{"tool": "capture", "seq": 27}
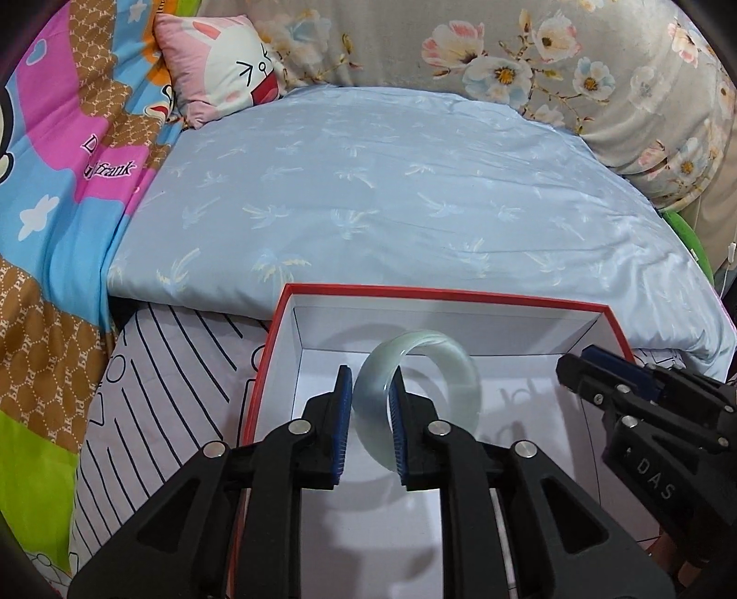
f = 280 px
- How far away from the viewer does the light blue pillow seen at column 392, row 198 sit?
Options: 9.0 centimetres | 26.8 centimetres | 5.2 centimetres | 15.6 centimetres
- 26.8 centimetres
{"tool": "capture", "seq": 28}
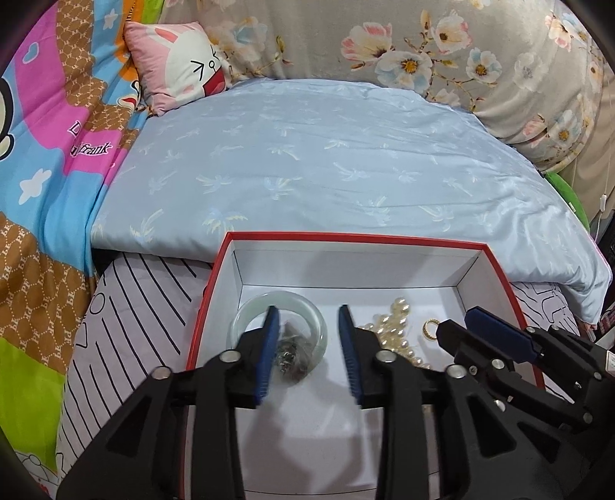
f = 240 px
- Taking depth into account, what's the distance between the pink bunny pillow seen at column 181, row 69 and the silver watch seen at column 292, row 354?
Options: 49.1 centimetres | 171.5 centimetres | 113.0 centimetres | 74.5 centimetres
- 74.5 centimetres
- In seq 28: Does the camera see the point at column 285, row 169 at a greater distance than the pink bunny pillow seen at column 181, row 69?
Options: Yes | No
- No
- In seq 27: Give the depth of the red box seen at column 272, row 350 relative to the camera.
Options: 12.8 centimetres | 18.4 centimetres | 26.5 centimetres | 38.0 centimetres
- 12.8 centimetres
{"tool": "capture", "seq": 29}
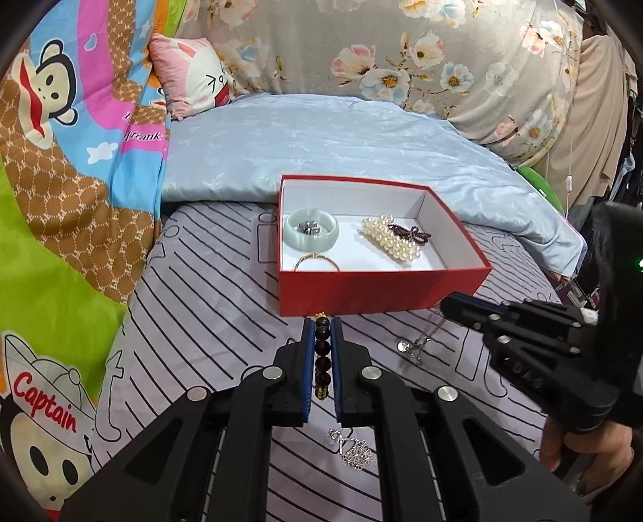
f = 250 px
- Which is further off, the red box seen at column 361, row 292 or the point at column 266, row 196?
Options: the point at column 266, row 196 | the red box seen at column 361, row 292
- the point at column 266, row 196
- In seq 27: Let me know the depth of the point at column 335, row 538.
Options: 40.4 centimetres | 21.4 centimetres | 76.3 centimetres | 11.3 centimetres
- 11.3 centimetres
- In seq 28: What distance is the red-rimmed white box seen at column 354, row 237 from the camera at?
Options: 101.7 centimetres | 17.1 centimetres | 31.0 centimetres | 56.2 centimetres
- 17.1 centimetres
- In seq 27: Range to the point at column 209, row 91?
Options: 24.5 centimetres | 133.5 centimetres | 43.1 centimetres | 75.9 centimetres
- 43.1 centimetres
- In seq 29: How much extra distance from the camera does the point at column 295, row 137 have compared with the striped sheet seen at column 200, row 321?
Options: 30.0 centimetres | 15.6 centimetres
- 30.0 centimetres
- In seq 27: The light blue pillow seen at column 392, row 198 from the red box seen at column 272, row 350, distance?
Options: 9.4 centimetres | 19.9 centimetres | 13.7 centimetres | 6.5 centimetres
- 19.9 centimetres
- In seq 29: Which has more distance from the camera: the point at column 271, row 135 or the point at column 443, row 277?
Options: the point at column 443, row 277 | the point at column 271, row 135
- the point at column 271, row 135
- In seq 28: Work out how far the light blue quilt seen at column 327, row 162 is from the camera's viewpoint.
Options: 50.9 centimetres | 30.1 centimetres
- 30.1 centimetres
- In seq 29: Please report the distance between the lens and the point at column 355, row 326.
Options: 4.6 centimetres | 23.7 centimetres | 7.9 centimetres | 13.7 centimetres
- 23.7 centimetres
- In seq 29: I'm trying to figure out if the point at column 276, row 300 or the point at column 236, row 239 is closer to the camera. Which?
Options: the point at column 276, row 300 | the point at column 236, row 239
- the point at column 276, row 300
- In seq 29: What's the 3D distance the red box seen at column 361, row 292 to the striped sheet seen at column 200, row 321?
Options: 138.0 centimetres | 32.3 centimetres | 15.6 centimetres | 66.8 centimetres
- 15.6 centimetres
